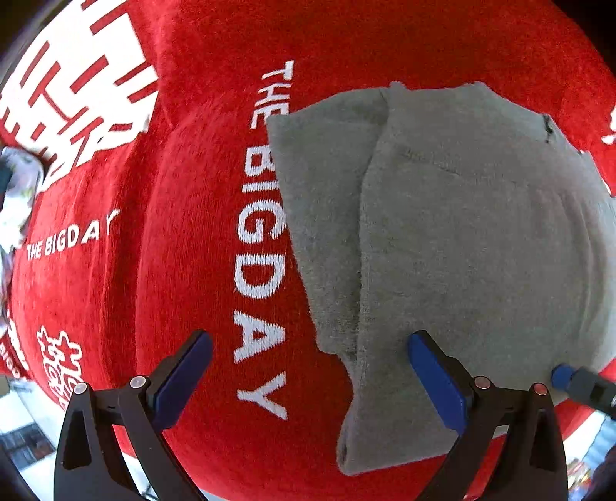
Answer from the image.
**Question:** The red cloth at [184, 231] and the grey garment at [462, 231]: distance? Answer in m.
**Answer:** 0.201

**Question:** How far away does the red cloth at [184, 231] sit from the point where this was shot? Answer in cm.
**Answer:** 17.1

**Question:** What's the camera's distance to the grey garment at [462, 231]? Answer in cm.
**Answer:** 12.7

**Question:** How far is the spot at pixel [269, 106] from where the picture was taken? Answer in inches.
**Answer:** 6.9

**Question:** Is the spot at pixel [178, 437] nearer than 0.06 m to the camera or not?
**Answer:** No.

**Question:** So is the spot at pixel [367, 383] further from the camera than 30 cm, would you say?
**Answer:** No.

